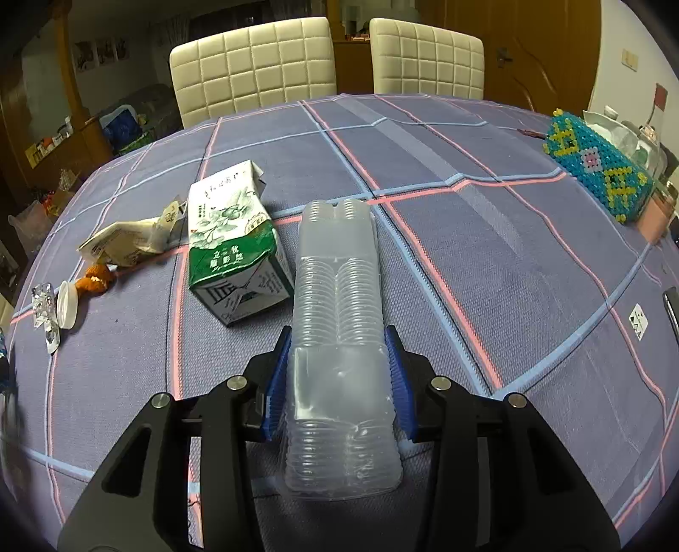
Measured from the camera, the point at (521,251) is 16.5 cm away.
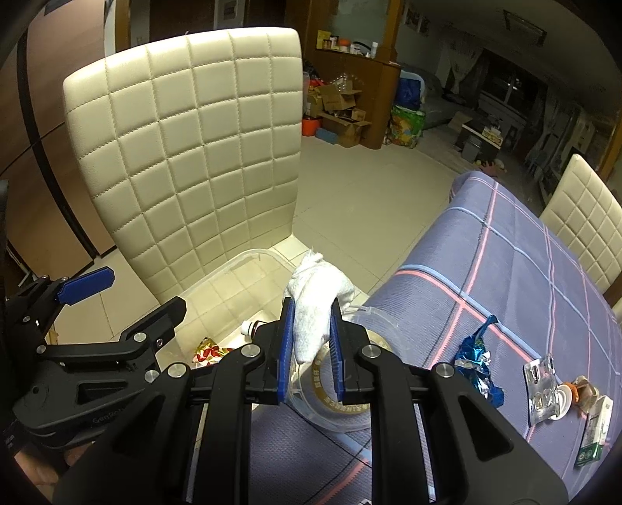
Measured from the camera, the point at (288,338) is 8.9 cm away.
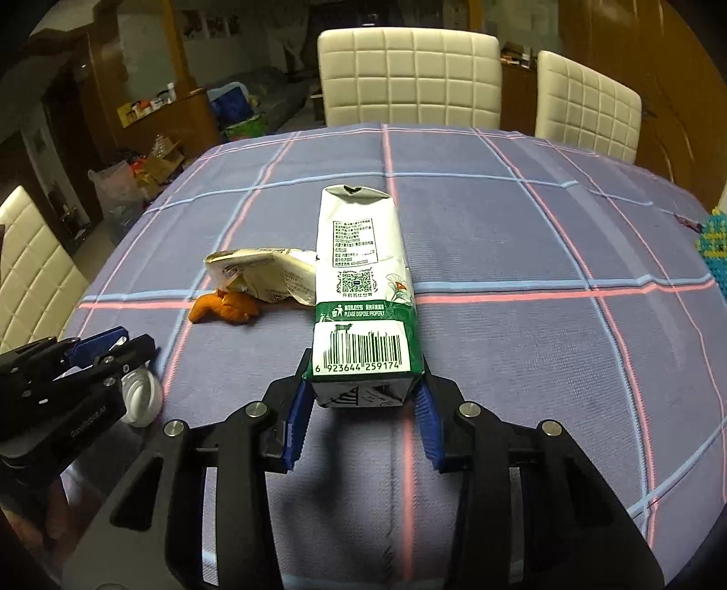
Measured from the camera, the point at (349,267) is 11.2 cm away.
